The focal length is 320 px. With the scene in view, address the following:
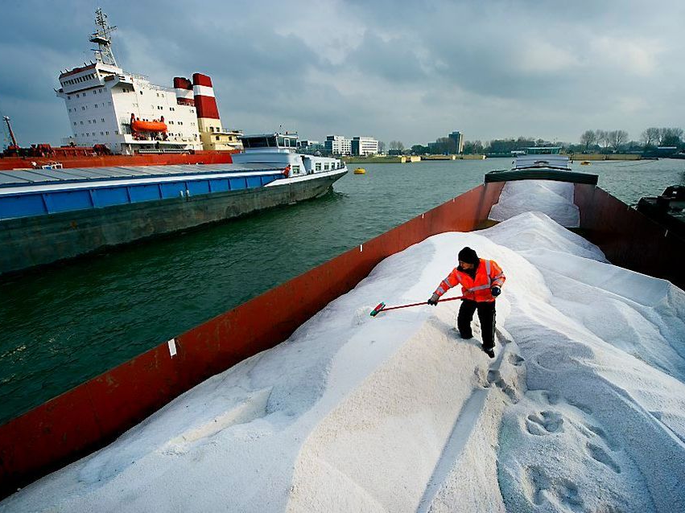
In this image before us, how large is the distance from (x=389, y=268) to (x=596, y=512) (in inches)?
242

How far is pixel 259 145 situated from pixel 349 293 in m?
20.3

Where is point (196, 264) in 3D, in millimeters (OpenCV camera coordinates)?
(-5277, 302, 11385)

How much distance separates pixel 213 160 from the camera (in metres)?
25.4

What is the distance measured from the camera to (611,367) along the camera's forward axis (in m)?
3.72

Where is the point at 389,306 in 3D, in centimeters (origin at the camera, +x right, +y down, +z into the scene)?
(81, 87, 554)

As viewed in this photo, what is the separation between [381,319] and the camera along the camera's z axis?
5144 millimetres

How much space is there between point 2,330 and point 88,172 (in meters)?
9.86

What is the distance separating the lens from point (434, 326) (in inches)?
181

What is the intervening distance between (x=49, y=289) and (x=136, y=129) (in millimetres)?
19644

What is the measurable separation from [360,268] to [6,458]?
258 inches

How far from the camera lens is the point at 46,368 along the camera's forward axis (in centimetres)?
605

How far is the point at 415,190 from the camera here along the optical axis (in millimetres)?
31102

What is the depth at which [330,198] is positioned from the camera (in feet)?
87.4

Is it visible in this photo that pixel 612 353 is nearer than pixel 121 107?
Yes

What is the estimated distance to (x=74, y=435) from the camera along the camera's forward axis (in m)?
3.51

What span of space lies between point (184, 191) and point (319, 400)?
49.7ft

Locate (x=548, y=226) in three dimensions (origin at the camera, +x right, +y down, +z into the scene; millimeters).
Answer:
(7097, -1044, 11130)

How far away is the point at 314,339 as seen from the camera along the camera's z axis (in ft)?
17.8

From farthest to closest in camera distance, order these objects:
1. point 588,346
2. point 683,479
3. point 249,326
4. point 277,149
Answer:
point 277,149, point 249,326, point 588,346, point 683,479

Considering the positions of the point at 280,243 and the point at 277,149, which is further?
the point at 277,149

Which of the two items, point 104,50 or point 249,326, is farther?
point 104,50

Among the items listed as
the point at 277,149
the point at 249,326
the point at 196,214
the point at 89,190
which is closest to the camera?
the point at 249,326
